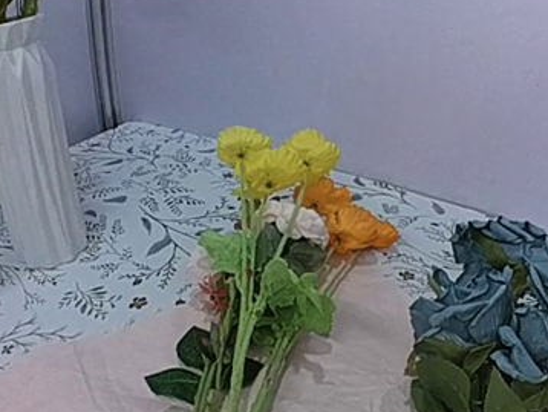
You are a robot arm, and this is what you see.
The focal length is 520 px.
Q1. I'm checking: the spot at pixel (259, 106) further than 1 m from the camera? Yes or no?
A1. No

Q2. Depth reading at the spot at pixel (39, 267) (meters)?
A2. 0.496 m

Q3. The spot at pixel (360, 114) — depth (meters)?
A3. 0.610 m

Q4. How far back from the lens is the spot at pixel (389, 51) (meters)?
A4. 0.554 m

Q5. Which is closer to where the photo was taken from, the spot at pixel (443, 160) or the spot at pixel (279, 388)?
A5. The spot at pixel (279, 388)

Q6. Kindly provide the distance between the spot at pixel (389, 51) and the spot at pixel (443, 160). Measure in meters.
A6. 0.137 m

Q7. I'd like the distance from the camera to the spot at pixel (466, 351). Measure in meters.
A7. 0.294 m

